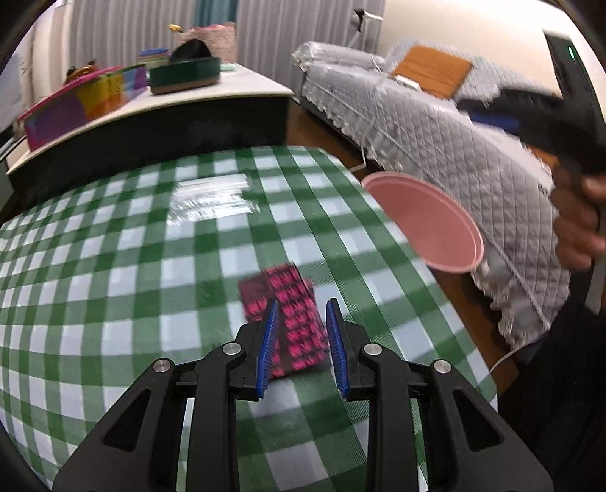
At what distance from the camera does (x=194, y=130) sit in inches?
11.40

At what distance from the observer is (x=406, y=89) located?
0.807 metres

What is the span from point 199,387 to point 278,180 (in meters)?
0.274

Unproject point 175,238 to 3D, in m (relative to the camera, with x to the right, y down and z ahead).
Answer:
(-0.129, -0.008, 0.211)

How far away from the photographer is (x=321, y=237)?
0.235 m

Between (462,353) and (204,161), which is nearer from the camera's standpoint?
(462,353)

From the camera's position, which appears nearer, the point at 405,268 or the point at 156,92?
the point at 405,268

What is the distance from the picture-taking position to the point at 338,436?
0.374 feet

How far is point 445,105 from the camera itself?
0.727 meters

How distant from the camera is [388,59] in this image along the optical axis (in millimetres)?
1343

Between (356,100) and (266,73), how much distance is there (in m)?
1.290

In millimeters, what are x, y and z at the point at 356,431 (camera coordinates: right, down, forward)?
(35, 124, 117)

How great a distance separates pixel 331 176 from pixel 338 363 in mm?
282

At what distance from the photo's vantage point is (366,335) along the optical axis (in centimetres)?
8.9

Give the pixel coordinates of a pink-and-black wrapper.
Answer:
(283, 321)

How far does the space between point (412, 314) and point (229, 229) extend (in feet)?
0.630

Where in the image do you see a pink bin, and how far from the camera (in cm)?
(424, 223), 46.7 cm

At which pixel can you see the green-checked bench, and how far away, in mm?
(113, 265), 176 mm

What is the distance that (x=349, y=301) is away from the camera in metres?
0.189
